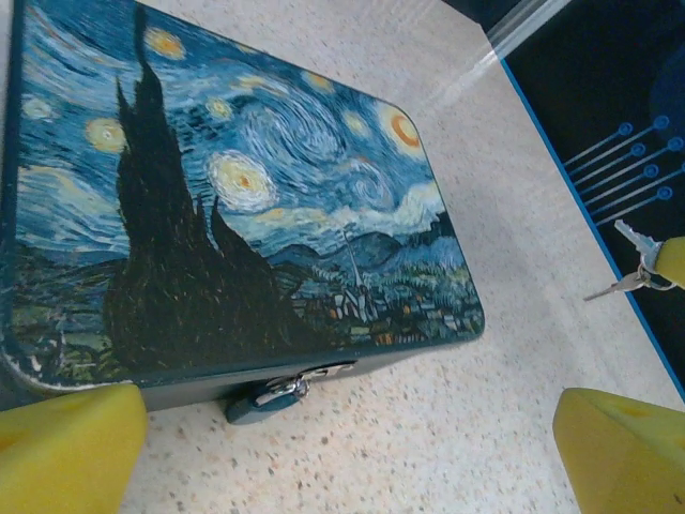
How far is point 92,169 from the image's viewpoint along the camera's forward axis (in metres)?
0.11

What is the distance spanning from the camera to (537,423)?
12.14 inches

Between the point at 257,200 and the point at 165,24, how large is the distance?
0.07 m

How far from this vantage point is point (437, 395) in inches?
10.09

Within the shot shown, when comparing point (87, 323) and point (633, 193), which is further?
point (633, 193)

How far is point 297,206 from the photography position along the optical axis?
14.6 cm

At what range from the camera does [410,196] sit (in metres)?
0.19

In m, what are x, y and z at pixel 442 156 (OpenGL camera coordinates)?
(0.097, 0.096, -0.402)

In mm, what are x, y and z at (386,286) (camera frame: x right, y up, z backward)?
(17, -11, -156)

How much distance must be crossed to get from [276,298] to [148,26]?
102 millimetres

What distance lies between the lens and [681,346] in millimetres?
572

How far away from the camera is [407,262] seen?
0.17m

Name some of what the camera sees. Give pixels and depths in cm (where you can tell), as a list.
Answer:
- key [628, 282]
- small bluish-grey padlock [261, 398]: 15.0 cm

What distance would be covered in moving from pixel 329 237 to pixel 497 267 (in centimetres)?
26.7

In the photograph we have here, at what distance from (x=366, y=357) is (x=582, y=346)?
0.36 meters

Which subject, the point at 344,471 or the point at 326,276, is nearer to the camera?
the point at 326,276

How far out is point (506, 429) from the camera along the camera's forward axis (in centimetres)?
28.3
